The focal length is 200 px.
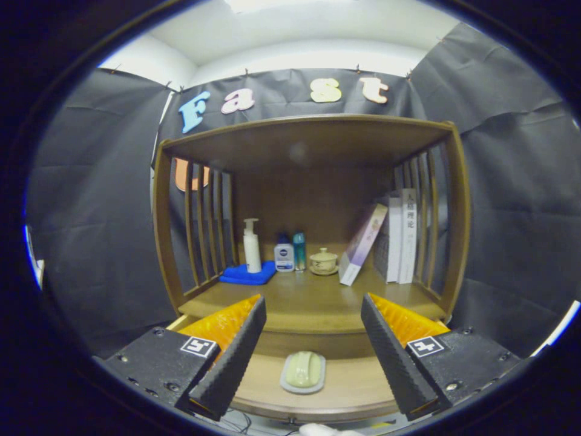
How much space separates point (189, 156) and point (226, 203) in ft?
0.839

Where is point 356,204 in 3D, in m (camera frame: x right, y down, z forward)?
(0.202, -0.047, 0.574)

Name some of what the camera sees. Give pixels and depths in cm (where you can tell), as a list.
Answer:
- blue cloth (246, 278): 50.0 cm
- countertop (315, 303): 36.9 cm
- lidded ceramic cup (323, 261): 52.4 cm
- white pump bottle (252, 245): 56.3 cm
- white dish (302, 371)

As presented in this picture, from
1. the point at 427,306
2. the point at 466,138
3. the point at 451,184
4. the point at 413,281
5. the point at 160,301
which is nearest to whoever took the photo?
the point at 451,184

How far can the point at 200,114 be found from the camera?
41.79 inches

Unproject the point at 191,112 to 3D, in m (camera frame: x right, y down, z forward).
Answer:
(-0.751, -0.868, 1.063)

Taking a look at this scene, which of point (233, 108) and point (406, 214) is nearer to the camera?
point (406, 214)

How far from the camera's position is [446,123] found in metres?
0.213

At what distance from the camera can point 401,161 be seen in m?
0.461

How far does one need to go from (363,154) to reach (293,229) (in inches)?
13.11

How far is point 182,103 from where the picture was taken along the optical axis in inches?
42.02

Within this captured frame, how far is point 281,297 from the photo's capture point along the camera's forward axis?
1.345 ft

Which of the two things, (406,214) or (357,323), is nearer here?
(357,323)

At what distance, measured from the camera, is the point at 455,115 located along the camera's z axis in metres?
0.550

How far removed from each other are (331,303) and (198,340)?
1.138 feet

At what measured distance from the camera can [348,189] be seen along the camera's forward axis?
57.7cm

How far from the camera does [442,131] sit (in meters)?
0.224

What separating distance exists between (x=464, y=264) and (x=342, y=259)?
1.208 feet
